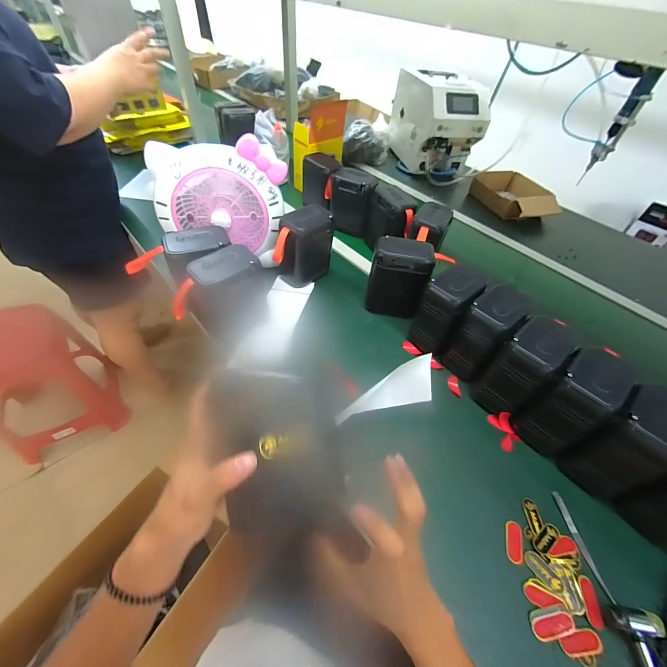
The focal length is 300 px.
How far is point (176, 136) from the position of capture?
121.1 cm

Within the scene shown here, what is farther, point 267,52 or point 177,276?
point 267,52

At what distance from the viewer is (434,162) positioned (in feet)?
3.71

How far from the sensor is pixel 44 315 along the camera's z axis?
1.02 m

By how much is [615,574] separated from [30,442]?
1.55 meters

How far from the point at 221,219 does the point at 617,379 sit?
0.71m

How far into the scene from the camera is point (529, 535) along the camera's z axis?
0.41 m

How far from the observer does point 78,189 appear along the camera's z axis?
726 mm

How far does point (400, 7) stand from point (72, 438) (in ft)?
5.05

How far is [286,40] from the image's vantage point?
118.7 cm

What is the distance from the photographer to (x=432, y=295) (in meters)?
0.52

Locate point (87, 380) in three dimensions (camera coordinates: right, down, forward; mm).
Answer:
(-910, 172, 1120)

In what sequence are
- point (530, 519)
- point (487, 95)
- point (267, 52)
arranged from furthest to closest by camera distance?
point (267, 52) > point (487, 95) > point (530, 519)

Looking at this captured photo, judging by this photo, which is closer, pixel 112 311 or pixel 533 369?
pixel 533 369

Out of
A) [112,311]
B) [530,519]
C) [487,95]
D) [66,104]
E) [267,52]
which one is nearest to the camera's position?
[530,519]

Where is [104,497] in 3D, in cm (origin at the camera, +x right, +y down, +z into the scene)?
(-85.8, 61.5, 113.3)

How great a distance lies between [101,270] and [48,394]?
543 millimetres

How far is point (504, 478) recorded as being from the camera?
464 mm

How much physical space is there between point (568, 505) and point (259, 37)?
237.6 cm

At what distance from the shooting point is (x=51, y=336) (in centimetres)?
102.7

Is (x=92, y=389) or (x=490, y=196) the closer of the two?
(x=490, y=196)

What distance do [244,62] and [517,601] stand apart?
2.54 meters

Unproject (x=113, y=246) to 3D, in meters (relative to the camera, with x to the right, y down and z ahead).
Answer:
(-0.619, -0.246, 0.853)
